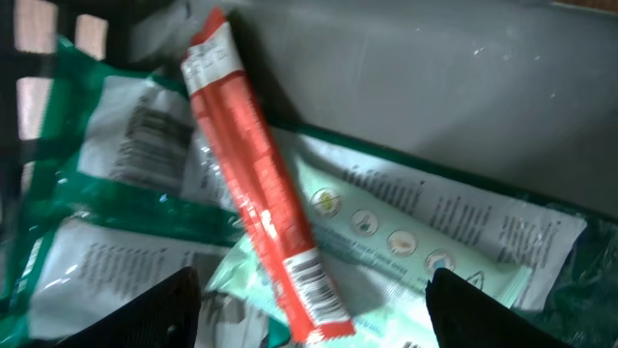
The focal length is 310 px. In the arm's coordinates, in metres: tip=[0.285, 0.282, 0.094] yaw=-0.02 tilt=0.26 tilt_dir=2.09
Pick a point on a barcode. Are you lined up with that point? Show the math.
Barcode: pixel (312, 283)
Spot straight below the gripper: (322, 227)
Error right in the picture ~ -0.003 m
Error up in the picture ~ -0.019 m
Picture right, in the arm's axes = (cos(yaw), sin(yaw)) = (cos(-0.02), sin(-0.02)) = (1.000, -0.020)
Picture up, in the arm's axes = (-sin(yaw), cos(yaw)) = (0.020, 1.000)
Move = error right * picture right + error up * picture up = -0.003 * (1.000, -0.020) + (-0.019) * (0.020, 1.000) = (-0.003, -0.019) m
Target = tip + move = (0.285, 0.282) + (-0.003, -0.019) = (0.282, 0.263) m
Distance to move = sqrt((-0.003)**2 + (-0.019)**2) = 0.019 m
Lined up (within 0.02 m)? 0.019 < 0.02, so yes
